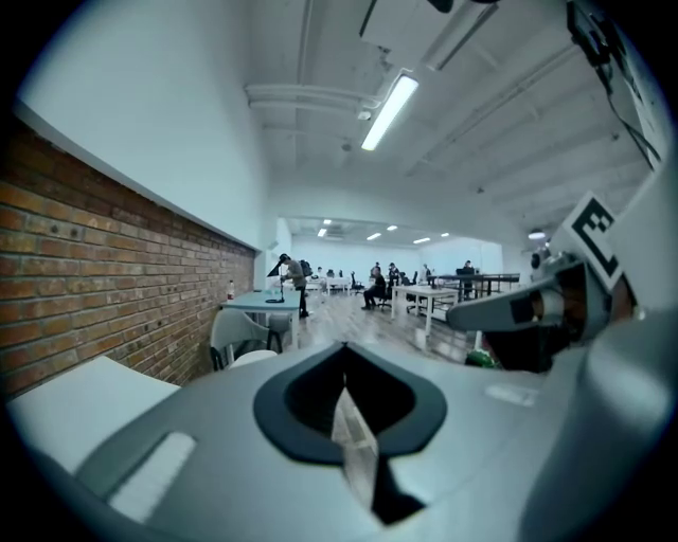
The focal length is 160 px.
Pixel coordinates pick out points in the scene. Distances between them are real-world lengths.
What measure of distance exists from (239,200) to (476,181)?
5106 millimetres

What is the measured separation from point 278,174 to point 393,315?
396.3 cm

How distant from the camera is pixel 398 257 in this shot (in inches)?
214.55

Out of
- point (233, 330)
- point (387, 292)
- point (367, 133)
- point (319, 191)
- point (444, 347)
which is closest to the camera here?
point (233, 330)

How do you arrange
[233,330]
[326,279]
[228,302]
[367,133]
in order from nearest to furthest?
[233,330]
[228,302]
[367,133]
[326,279]

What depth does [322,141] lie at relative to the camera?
2.337 m

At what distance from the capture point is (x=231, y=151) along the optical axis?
3.488ft

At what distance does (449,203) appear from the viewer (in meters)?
3.632

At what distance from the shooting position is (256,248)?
2.226m

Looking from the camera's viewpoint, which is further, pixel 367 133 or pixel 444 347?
pixel 444 347

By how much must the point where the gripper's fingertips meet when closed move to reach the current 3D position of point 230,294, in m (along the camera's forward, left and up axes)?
(1.289, 1.102, -0.236)

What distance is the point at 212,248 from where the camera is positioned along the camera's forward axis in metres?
1.198

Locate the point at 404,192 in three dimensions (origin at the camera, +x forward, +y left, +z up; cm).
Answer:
(333.4, -146.7, 169.9)

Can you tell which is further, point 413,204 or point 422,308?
point 422,308

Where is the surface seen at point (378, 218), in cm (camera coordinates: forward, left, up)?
(314.9, -78.9, 97.3)

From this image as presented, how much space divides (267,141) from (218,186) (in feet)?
5.464

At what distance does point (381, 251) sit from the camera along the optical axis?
214.50 inches

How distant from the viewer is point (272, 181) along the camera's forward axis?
105.86 inches

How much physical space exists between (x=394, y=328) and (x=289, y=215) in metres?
2.913

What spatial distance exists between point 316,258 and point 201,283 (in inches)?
167.25

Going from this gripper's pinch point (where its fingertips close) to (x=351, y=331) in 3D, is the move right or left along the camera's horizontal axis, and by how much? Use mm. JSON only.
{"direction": "right", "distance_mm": 193}

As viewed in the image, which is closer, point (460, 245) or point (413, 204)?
point (413, 204)

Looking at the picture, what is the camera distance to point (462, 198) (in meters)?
3.755

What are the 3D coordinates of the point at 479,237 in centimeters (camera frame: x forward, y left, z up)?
(378.5, -408.6, 83.3)

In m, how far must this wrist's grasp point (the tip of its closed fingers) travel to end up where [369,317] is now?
3.822

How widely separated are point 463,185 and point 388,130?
9.727 feet

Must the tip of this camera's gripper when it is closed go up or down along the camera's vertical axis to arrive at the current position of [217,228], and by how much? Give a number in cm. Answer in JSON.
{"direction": "up", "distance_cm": 35.2}
